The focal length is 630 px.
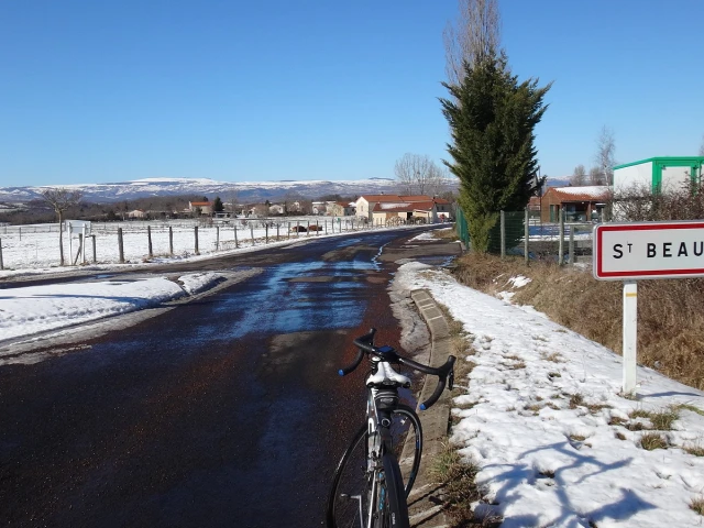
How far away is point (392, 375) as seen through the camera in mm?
3268

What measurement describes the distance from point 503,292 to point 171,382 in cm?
916

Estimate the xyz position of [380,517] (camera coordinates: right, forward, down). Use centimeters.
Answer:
(13, 299, 120)

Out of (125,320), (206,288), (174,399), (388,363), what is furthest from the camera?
(206,288)

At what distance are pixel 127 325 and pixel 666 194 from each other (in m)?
8.98

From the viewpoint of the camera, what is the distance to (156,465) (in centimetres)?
478

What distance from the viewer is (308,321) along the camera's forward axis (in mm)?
11267

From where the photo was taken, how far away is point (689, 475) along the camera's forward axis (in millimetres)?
4067

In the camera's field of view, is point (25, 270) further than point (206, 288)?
Yes

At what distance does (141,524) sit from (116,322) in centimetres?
806

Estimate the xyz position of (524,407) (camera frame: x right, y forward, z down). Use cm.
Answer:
(150, 559, 125)

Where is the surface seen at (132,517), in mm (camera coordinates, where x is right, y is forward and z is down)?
(-1388, 3948, 1604)

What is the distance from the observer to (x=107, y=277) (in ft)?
61.6

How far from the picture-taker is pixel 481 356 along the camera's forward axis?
7519 mm

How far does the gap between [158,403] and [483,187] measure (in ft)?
51.1

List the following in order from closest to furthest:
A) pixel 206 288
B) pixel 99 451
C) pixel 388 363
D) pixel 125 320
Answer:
pixel 388 363
pixel 99 451
pixel 125 320
pixel 206 288

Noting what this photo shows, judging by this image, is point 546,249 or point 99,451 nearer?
point 99,451

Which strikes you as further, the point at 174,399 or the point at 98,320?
the point at 98,320

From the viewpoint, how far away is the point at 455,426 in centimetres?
523

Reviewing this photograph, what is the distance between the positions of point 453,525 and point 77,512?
2385mm

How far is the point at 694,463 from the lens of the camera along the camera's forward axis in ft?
13.9

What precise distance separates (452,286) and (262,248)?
22079 millimetres

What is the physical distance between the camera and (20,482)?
4468mm
